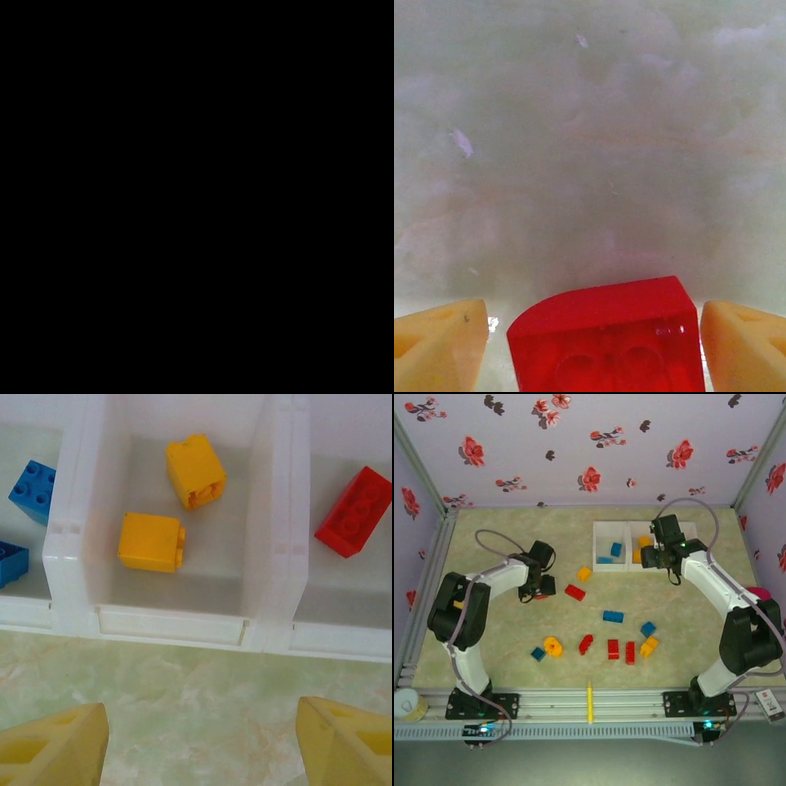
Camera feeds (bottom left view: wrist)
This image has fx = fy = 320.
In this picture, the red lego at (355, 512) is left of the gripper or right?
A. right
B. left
A

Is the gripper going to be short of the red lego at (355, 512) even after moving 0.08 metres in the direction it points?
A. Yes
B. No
A

